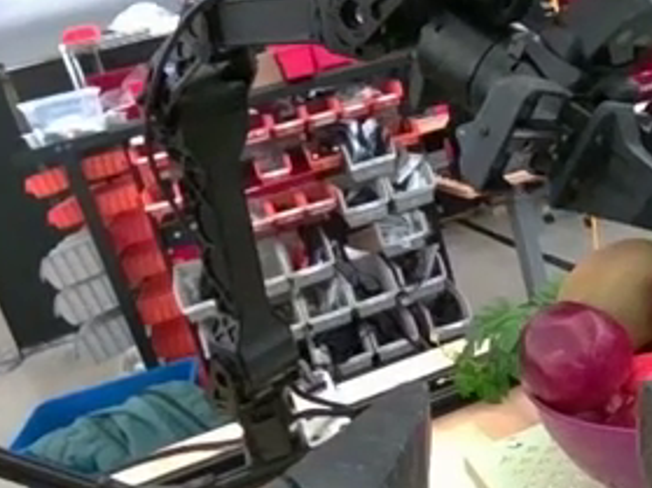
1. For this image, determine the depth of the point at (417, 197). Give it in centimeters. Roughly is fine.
Approx. 241 cm
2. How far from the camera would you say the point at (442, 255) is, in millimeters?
Approx. 2536 mm
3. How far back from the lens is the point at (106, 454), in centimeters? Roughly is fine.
Approx. 213 cm
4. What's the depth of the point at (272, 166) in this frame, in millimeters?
Approx. 2462 mm
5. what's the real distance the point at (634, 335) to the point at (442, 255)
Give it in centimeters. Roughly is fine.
Approx. 223 cm
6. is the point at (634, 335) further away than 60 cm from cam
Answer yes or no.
No
